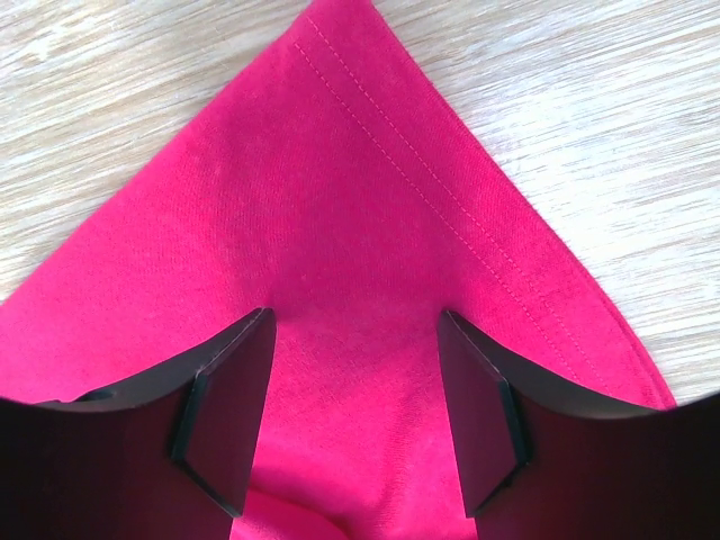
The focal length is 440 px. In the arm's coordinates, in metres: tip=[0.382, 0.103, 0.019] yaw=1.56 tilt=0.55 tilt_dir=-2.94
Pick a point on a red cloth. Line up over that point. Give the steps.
Red cloth: pixel (329, 196)
Spot straight below the gripper: (354, 319)
Error right in the image ≈ -0.007 m
Error up in the image ≈ 0.042 m
Image right, in the arm's axes = (cos(yaw), sin(yaw)) = (cos(1.56), sin(1.56)) = (0.011, 1.000)
Image up, in the arm's axes = (-sin(yaw), cos(yaw)) = (-1.000, 0.011)
Move = error right × image right + error up × image up = -0.007 × (0.011, 1.000) + 0.042 × (-1.000, 0.011) = (-0.042, -0.007) m
Target = tip + move = (0.382, 0.103) + (-0.042, -0.007) = (0.340, 0.096) m
Distance to move = √((-0.042)² + (-0.007)²) = 0.043 m
Lined up before the move (within 0.02 m)? 0.043 ≥ 0.02, so no
